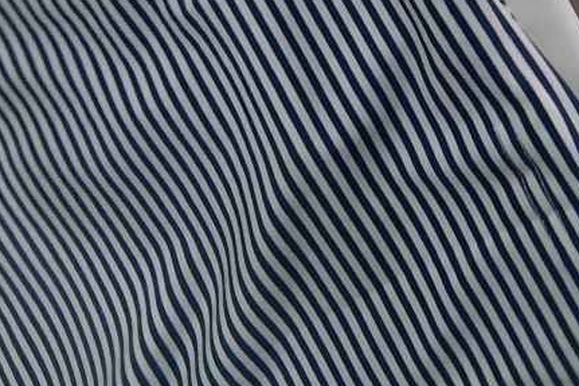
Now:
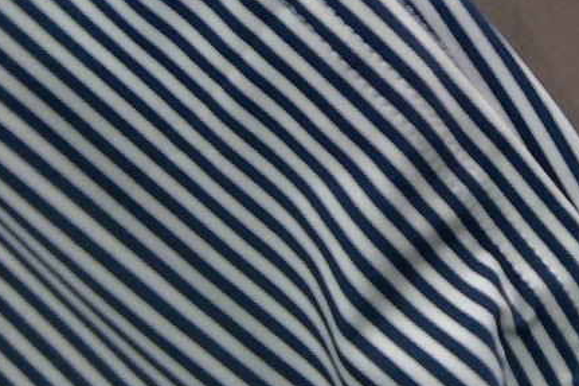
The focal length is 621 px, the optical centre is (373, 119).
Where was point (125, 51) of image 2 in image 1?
[421, 193]
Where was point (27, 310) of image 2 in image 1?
[321, 324]
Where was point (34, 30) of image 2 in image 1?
[369, 165]
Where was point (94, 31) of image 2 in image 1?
[405, 175]
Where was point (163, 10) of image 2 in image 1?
[452, 175]
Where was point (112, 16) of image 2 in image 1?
[418, 169]
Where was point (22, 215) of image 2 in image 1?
[334, 272]
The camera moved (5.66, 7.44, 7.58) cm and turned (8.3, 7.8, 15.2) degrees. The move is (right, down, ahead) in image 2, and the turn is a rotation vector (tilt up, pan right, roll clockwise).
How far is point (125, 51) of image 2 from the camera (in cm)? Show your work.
Same point in image 1: (421, 193)
Lens distortion: small
Corrected for the turn = (421, 193) rotated by (-8.3, -7.8, -15.2) degrees = (368, 281)
Disparity in x = 368 - 125 = 243 px
Pixels from centre = 368 - 373 = -5 px
Depth = (focal length * move right - pixels from centre * move ahead) / disparity = (621 * 5.66 - (-5) * 7.58) / 243 = (3514.86 - (-37.9)) / 243 = 3552.76 / 243 = 14.6 cm
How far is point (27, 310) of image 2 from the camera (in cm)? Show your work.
Same point in image 1: (321, 324)
Lens distortion: small
Corrected for the turn = (321, 324) rotated by (-8.3, -7.8, -15.2) degrees = (302, 452)
Disparity in x = 302 - 27 = 275 px
Pixels from centre = 302 - 373 = -71 px
Depth = (focal length * move right - pixels from centre * move ahead) / disparity = (621 * 5.66 - (-71) * 7.58) / 275 = (3514.86 - (-538.18)) / 275 = 4053.04 / 275 = 14.7 cm
